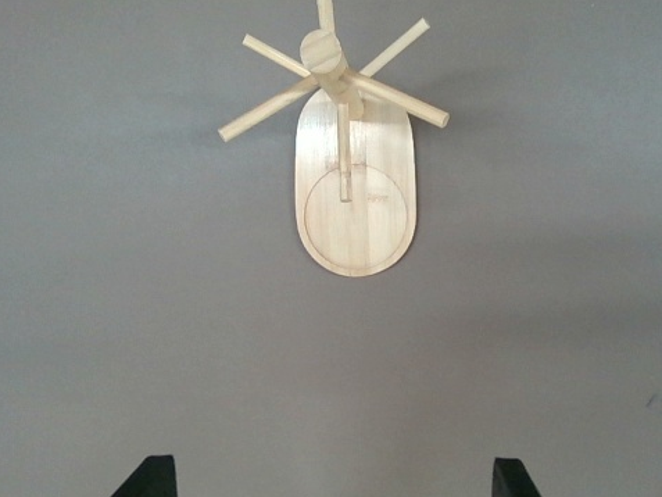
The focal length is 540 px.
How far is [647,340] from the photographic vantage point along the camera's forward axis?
61.0cm

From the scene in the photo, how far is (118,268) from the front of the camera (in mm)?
667

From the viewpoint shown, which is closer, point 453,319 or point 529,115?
point 529,115

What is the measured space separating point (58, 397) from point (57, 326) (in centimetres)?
9.5

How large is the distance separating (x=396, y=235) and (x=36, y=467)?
1.859 feet

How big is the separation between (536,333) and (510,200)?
163 mm

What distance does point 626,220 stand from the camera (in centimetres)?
59.7

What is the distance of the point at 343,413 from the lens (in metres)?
0.664

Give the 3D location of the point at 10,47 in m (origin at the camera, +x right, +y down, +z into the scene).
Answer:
(-0.359, -0.224, 0.644)

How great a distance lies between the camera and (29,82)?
64.7 centimetres

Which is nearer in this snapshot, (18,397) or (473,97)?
(473,97)

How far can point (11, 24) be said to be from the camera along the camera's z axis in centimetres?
64.1

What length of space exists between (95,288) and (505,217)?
50.0cm

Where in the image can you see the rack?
(353,177)

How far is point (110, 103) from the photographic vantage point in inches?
25.21

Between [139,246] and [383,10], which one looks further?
[139,246]

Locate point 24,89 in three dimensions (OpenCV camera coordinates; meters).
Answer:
(-0.349, -0.180, 0.649)

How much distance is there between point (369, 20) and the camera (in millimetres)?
600
